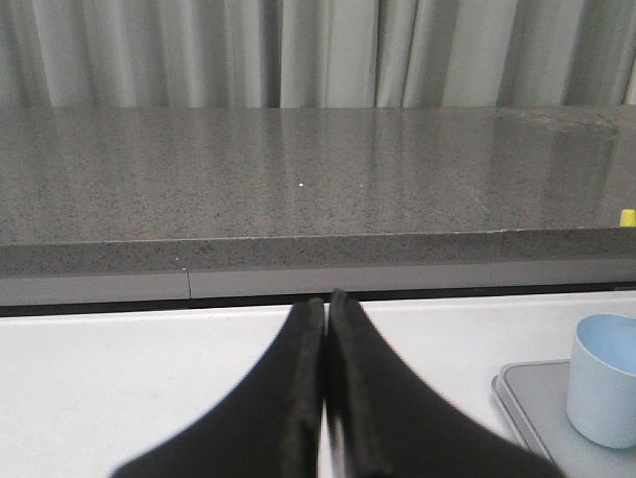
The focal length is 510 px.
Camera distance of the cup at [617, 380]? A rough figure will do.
36 centimetres
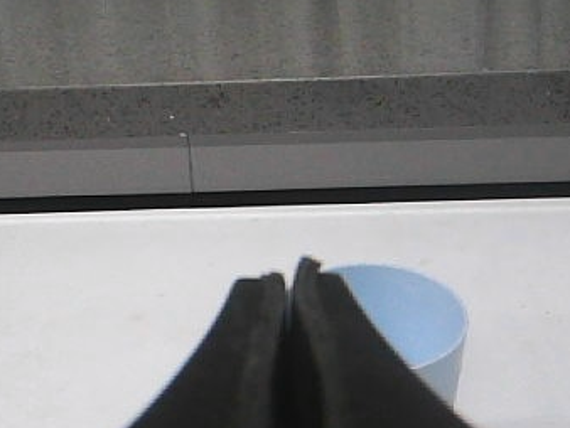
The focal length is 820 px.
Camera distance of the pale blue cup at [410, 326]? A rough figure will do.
36 centimetres
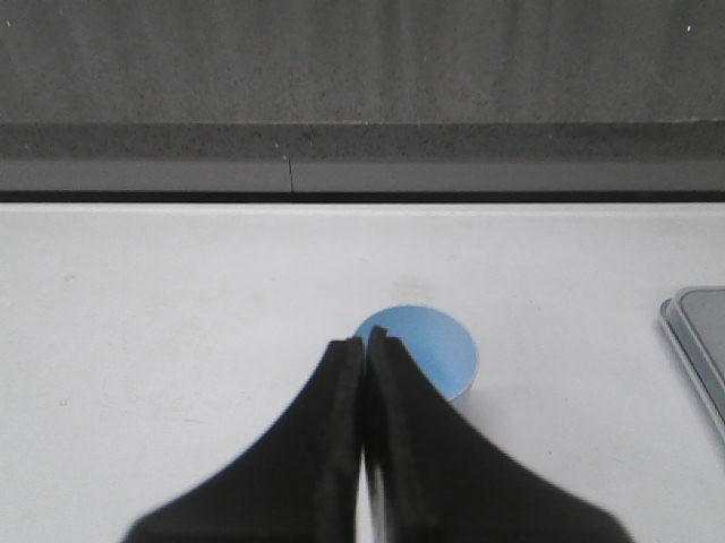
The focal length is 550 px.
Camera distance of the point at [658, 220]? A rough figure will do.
54 centimetres
